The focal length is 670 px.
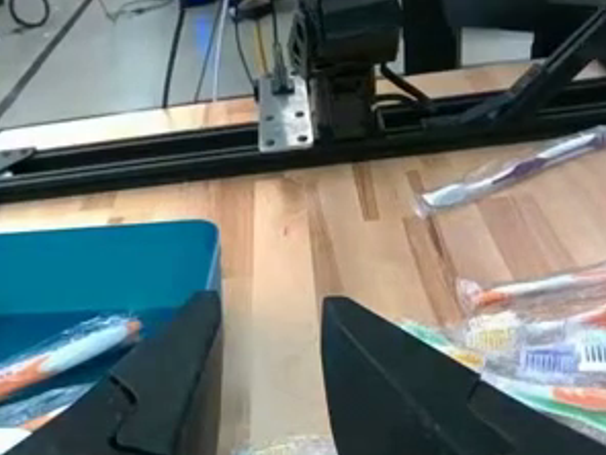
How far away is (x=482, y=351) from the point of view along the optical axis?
0.403 meters

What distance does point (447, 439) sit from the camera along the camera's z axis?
0.215 feet

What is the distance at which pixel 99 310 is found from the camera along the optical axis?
476 millimetres

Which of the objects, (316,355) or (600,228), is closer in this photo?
(316,355)

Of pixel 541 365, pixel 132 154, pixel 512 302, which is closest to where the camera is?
pixel 541 365

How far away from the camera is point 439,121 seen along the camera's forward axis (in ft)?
2.039

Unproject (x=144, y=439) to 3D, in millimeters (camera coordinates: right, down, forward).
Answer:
(-15, 20, 61)

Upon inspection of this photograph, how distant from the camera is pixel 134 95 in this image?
121.46 inches

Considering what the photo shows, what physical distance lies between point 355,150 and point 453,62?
0.375 metres

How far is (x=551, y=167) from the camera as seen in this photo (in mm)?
574

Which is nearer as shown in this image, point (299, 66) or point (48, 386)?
point (48, 386)

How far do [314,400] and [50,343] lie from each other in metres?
0.185

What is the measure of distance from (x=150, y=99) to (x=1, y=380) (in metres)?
2.780

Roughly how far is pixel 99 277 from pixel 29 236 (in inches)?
2.25

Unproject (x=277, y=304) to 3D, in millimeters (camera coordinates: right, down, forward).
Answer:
(-19, 53, 464)

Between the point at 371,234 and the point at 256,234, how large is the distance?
0.295ft

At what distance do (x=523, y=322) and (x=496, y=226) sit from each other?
0.352 feet

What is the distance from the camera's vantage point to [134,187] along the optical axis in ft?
2.033

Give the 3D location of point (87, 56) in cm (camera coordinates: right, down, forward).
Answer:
(-123.6, -97.9, 363.9)

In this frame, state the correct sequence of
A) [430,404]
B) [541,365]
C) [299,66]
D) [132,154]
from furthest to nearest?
[132,154], [299,66], [541,365], [430,404]

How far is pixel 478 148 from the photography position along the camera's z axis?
0.612 metres

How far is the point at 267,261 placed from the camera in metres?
0.506

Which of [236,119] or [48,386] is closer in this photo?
[48,386]
